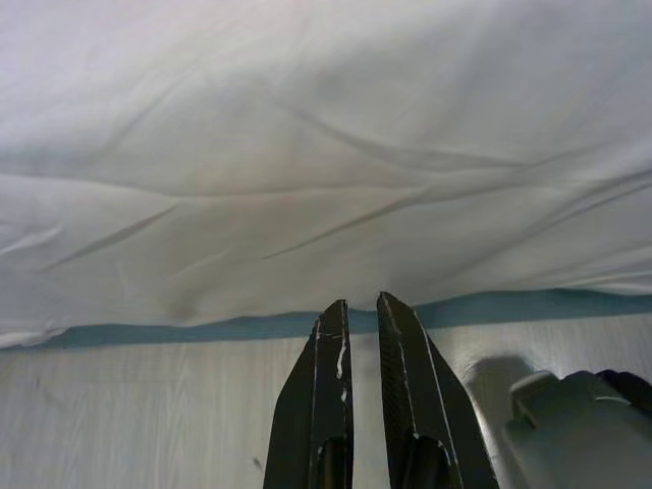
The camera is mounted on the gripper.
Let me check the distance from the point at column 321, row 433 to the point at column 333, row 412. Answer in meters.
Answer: 0.005 m
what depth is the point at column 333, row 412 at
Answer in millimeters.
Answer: 71 mm
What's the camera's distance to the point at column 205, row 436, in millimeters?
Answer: 593 mm
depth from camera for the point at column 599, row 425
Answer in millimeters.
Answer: 219 mm
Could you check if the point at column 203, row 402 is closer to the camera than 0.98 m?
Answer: yes
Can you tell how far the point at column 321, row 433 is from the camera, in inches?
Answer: 2.7 in
